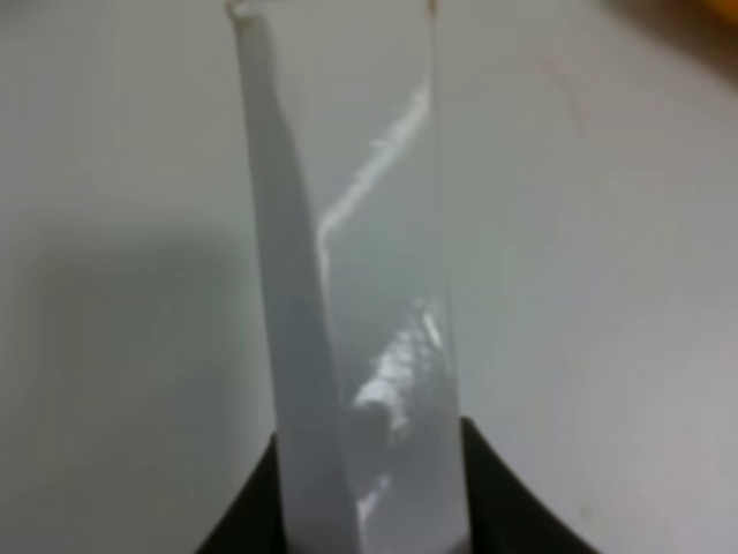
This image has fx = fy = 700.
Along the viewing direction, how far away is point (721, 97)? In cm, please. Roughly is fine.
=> 26 cm
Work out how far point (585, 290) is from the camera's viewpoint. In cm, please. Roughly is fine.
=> 24 cm
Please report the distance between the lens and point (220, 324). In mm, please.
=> 229 mm
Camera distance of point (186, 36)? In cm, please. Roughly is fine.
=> 25 cm
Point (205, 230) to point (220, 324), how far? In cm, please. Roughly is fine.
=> 3 cm
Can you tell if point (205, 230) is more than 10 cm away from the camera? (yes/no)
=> yes
